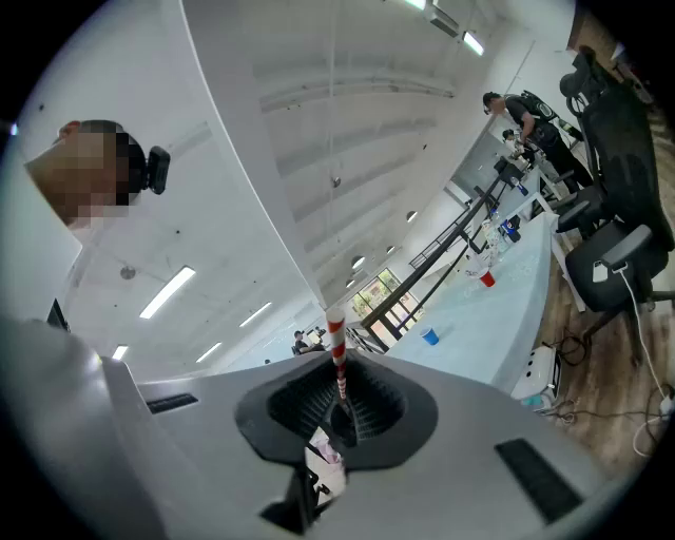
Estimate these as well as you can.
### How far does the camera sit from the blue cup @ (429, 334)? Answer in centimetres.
The camera is 69.2 cm from the blue cup @ (429, 334).

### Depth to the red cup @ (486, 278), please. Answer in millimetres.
It's 659 mm away.

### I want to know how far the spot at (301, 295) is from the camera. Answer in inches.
That's 238.2 in.

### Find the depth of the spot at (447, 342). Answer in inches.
Close to 24.5 in.

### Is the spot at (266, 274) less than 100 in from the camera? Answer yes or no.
no

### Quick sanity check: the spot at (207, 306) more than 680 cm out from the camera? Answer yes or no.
no

